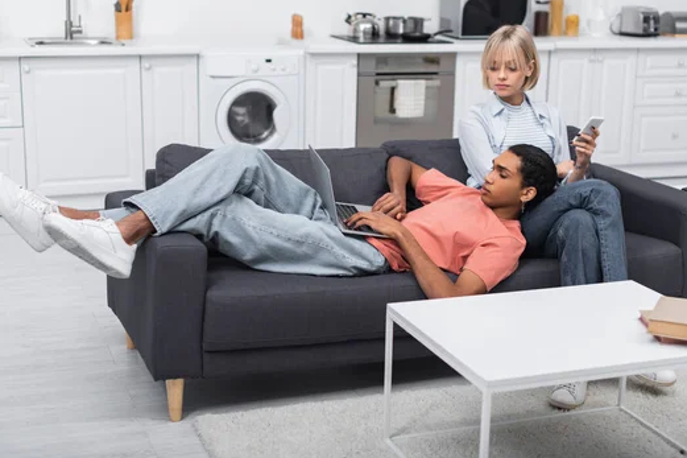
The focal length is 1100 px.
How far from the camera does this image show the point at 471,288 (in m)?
3.02

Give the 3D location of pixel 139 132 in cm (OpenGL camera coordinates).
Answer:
(-99, 47, -536)

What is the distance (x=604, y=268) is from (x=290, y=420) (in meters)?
1.02

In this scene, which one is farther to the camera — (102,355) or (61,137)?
(61,137)

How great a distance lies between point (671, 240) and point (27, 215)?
1968 millimetres

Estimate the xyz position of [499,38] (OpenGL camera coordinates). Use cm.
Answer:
(51, 62, -356)

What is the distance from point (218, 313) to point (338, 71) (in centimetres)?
286

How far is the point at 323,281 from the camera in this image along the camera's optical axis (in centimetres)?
308

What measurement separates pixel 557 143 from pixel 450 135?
2.16 metres

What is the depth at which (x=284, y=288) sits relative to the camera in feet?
9.89

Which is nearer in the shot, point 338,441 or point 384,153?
point 338,441

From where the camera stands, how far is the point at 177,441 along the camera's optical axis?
2.91m

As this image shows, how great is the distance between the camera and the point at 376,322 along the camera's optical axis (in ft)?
10.1

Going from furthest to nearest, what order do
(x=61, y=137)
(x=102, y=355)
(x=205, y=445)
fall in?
(x=61, y=137) > (x=102, y=355) > (x=205, y=445)

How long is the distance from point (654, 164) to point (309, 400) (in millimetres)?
3809

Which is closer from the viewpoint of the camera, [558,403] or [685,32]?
[558,403]

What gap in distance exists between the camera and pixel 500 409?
3.15 m

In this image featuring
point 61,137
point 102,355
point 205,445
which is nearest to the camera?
point 205,445

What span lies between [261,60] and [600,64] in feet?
6.40

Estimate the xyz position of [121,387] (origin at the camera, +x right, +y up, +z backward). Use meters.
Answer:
(-0.66, -0.47, -3.26)

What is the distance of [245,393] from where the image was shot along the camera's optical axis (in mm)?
3240

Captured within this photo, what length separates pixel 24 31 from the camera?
5588 millimetres

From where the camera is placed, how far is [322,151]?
144 inches
